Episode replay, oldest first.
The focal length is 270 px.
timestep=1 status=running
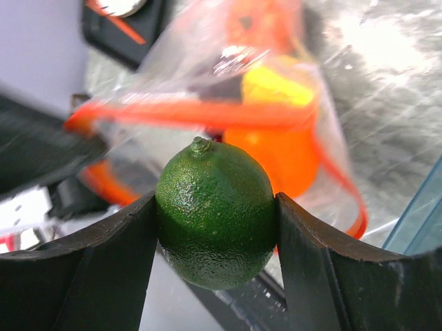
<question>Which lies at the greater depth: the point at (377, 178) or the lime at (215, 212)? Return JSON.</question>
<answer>{"estimate": "point at (377, 178)"}</answer>
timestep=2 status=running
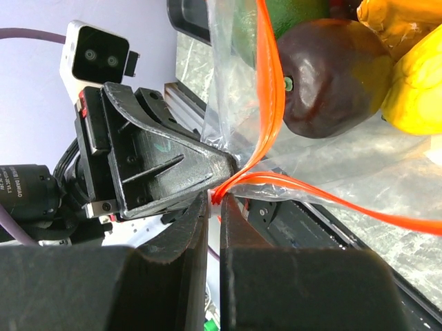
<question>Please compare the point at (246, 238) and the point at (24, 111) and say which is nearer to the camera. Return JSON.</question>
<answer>{"estimate": "point at (246, 238)"}</answer>
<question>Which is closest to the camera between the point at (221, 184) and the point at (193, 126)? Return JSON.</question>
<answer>{"estimate": "point at (221, 184)"}</answer>
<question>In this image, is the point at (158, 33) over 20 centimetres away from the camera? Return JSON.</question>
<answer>{"estimate": true}</answer>
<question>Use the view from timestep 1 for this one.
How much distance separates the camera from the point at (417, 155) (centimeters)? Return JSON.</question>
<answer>{"estimate_cm": 23.0}</answer>
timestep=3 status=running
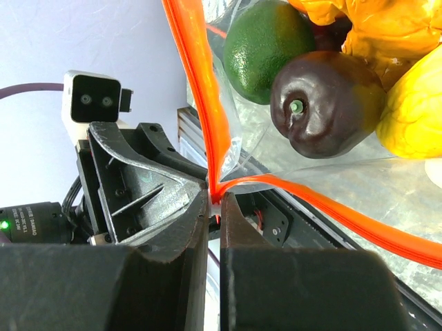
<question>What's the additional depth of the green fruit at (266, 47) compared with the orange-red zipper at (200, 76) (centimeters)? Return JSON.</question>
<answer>{"estimate_cm": 4.9}</answer>
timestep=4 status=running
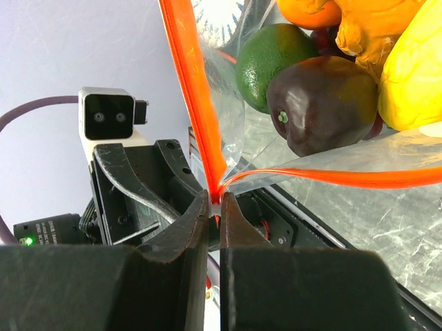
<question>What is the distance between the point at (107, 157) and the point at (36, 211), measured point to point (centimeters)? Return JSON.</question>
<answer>{"estimate_cm": 55.4}</answer>
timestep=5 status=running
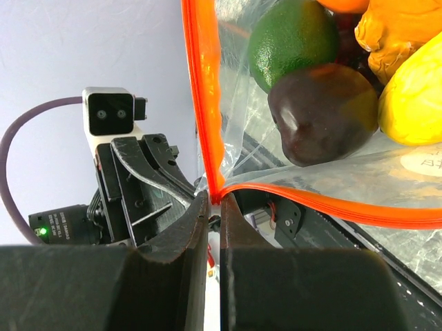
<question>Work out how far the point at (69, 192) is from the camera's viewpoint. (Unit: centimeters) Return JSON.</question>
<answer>{"estimate_cm": 65.5}</answer>
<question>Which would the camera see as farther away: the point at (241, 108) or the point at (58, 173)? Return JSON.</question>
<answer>{"estimate": "point at (58, 173)"}</answer>
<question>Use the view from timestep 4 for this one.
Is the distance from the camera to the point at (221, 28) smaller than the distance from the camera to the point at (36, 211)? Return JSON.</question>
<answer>{"estimate": true}</answer>
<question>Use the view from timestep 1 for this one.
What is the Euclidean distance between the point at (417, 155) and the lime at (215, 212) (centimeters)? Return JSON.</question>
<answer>{"estimate_cm": 20.7}</answer>
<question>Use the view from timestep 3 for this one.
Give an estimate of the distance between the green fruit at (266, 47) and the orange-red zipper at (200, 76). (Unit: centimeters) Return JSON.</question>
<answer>{"estimate_cm": 7.4}</answer>
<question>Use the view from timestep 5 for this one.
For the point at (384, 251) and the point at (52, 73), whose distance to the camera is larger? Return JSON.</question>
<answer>{"estimate": "point at (52, 73)"}</answer>
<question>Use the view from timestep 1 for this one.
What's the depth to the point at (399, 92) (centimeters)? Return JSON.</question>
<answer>{"estimate_cm": 23.2}</answer>
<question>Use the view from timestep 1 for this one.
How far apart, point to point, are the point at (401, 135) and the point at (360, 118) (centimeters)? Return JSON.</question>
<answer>{"estimate_cm": 3.8}</answer>
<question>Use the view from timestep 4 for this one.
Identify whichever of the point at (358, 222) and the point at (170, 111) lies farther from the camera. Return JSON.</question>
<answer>{"estimate": "point at (170, 111)"}</answer>
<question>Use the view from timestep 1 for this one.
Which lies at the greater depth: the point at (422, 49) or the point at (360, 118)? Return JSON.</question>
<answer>{"estimate": "point at (360, 118)"}</answer>
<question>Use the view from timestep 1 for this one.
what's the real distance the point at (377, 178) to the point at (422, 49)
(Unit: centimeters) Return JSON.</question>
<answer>{"estimate_cm": 11.4}</answer>
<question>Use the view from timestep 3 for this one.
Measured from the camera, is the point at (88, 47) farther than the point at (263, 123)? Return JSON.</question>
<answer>{"estimate": true}</answer>
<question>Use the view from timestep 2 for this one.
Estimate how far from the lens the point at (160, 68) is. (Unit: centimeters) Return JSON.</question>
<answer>{"estimate_cm": 59.7}</answer>
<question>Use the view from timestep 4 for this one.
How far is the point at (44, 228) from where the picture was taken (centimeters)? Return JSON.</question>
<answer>{"estimate_cm": 23.8}</answer>
